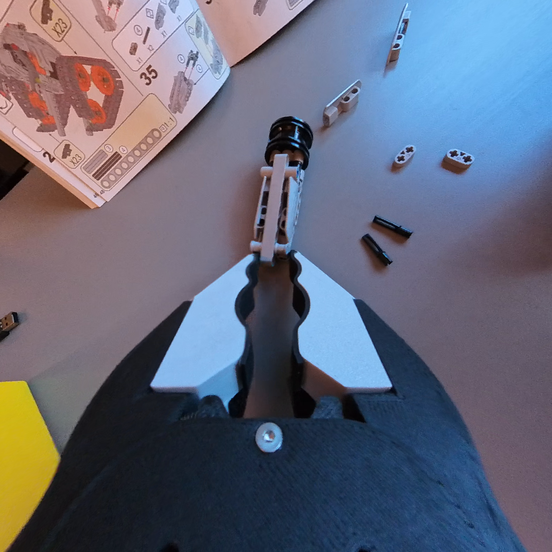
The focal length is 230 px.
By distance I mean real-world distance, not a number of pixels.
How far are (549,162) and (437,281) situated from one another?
92 mm

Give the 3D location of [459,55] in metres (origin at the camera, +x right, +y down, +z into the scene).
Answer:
(0.127, -0.153, 0.161)

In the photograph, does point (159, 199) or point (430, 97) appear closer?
point (430, 97)

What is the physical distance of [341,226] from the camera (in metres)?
0.152

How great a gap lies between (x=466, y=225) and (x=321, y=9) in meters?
0.229

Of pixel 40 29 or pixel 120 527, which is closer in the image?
pixel 120 527

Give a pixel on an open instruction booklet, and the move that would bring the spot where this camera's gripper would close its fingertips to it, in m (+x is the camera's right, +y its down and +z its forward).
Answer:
(98, 89), offset (-0.131, -0.124, 0.019)

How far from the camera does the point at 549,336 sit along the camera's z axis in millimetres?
112

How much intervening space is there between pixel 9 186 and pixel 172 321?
346 mm

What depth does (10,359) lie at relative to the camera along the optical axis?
7.66 inches

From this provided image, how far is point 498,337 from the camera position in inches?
4.59

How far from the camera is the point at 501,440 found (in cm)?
10.7

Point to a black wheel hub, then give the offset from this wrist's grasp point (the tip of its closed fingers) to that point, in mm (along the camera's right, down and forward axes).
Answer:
[289,139], offset (9, -71, -8)

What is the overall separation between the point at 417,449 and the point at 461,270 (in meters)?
0.113

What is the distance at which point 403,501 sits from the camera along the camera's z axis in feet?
0.136

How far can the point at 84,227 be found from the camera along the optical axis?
212mm

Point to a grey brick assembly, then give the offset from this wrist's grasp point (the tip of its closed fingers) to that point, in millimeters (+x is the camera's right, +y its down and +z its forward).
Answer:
(276, 206), offset (1, -28, -11)

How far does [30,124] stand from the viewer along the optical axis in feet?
0.576

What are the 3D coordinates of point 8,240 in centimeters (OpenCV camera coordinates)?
(-27.1, -3.6, 23.5)

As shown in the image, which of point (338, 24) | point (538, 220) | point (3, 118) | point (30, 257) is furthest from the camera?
point (30, 257)
